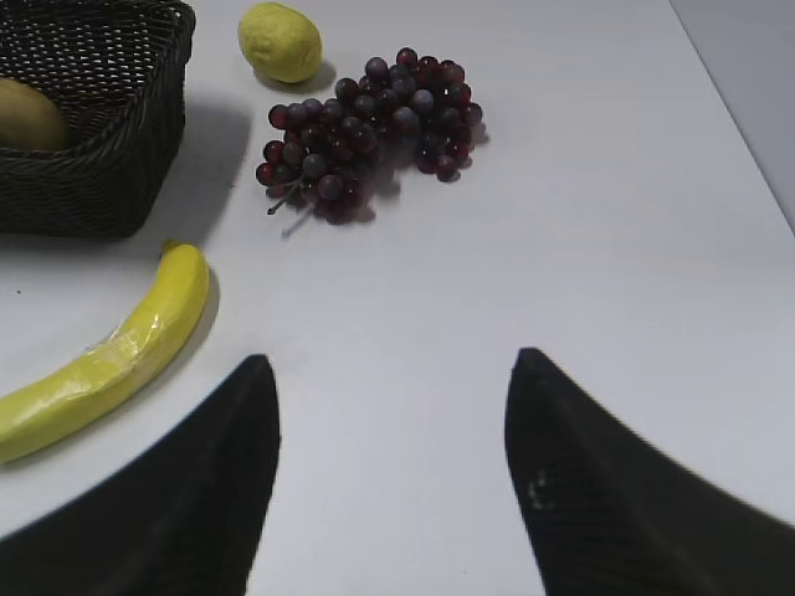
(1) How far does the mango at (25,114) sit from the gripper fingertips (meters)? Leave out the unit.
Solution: 0.418
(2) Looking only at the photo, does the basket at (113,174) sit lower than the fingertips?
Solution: no
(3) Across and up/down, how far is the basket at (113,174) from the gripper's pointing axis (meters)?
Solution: left by 0.167, down by 0.026
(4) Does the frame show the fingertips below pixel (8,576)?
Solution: no
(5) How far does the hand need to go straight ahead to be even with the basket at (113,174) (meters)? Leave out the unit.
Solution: 0.272
